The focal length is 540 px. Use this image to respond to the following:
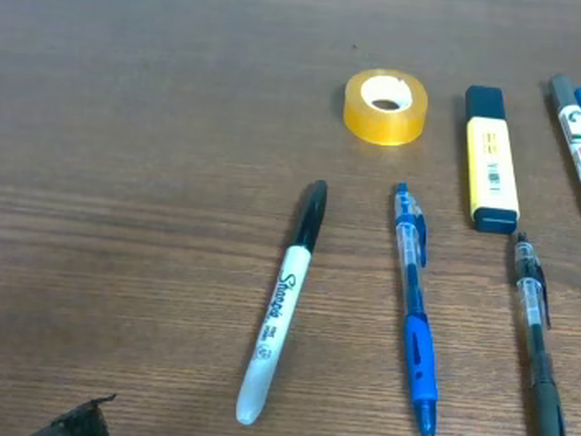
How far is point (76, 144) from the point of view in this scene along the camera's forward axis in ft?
1.103

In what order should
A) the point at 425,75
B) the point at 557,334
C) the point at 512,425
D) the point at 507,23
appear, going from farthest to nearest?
the point at 507,23, the point at 425,75, the point at 557,334, the point at 512,425

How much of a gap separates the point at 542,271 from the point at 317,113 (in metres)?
0.175

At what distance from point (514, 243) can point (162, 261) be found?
0.183 m

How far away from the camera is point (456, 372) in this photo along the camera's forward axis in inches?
8.97

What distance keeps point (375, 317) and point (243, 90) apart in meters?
0.195

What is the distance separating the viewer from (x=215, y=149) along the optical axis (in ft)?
1.088

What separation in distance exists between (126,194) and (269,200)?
3.03 inches

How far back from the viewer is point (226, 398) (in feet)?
0.740

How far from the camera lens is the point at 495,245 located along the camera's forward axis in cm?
27.6

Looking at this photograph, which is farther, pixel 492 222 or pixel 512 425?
pixel 492 222

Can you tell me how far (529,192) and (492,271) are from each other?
69mm

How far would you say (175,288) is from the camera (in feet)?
0.868

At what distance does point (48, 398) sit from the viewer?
229mm

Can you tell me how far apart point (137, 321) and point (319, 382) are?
0.087 metres

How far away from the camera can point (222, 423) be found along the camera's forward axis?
21.9cm

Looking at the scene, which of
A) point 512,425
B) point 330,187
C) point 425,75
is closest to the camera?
point 512,425

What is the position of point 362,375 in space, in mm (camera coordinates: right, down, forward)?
(31, 69, 229)

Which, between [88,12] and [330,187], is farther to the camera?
[88,12]

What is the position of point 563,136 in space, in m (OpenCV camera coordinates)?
(0.183, -0.056, 0.338)

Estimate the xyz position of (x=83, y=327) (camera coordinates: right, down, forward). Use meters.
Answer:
(-0.090, 0.049, 0.252)

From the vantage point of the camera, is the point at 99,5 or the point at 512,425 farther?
the point at 99,5

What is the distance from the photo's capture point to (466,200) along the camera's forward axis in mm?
300
